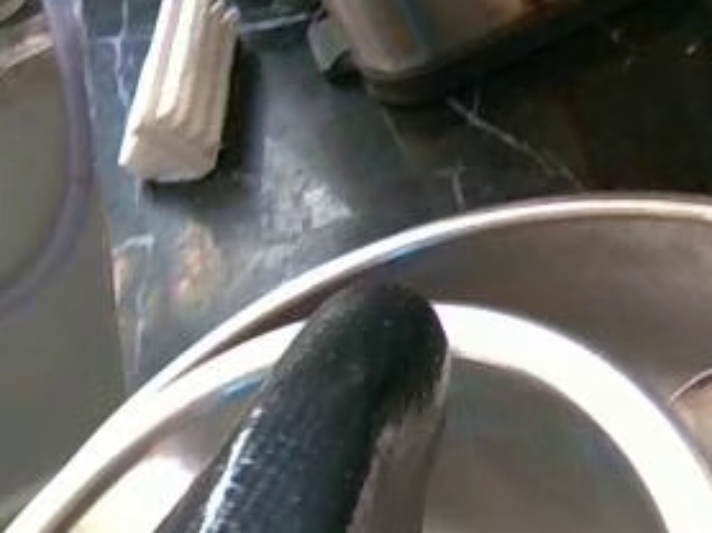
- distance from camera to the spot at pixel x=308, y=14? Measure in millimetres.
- 369 mm or so.
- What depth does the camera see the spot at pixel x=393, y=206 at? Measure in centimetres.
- It's roughly 27.7 cm from the lens.
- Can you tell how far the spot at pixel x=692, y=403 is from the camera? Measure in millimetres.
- Around 144 mm.
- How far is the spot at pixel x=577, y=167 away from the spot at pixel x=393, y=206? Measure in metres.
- Roughly 0.051 m.
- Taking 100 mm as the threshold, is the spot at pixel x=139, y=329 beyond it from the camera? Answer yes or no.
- Yes.
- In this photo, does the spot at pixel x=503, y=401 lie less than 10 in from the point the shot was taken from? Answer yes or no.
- Yes.
